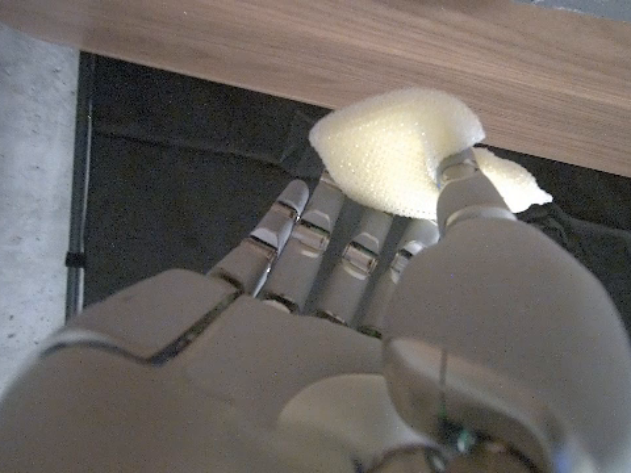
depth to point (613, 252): 15 in
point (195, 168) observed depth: 22 in
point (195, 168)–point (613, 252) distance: 27 in
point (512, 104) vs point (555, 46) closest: Point (555, 46)
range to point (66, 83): 23 in
